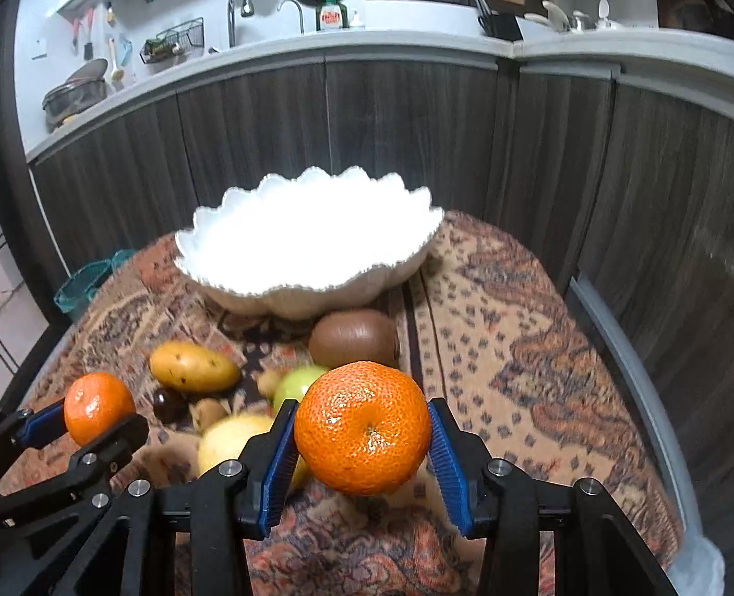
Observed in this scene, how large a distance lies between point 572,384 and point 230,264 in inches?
14.33

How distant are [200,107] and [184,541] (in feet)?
2.885

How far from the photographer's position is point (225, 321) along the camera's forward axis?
29.1 centimetres

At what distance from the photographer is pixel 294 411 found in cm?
10.4

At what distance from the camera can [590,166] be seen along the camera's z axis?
366mm

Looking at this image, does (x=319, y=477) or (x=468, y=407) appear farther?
(x=468, y=407)

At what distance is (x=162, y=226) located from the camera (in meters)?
0.856

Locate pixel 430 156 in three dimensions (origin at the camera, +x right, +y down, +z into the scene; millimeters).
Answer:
(153, -348, 724)

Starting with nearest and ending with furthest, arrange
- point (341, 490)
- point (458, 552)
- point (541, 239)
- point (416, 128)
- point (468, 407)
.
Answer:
1. point (341, 490)
2. point (458, 552)
3. point (468, 407)
4. point (541, 239)
5. point (416, 128)

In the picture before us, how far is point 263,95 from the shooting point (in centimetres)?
63.6

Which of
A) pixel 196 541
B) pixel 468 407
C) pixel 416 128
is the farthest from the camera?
pixel 416 128

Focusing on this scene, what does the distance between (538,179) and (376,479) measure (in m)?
0.642

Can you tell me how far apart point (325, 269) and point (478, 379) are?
0.201 meters

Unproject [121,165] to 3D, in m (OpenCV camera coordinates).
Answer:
(-0.747, -0.429, 0.716)

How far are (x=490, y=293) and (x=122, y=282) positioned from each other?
1.525ft

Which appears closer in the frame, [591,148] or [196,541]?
[196,541]

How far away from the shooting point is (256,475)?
2.67 inches

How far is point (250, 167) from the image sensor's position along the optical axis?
0.752 metres

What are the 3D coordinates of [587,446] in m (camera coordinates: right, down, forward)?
(0.156, 0.100, 0.169)

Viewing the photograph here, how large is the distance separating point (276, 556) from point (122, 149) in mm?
1063

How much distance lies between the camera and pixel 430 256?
0.371m

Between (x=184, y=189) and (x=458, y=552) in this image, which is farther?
(x=184, y=189)

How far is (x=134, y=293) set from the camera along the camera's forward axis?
1.080 ft
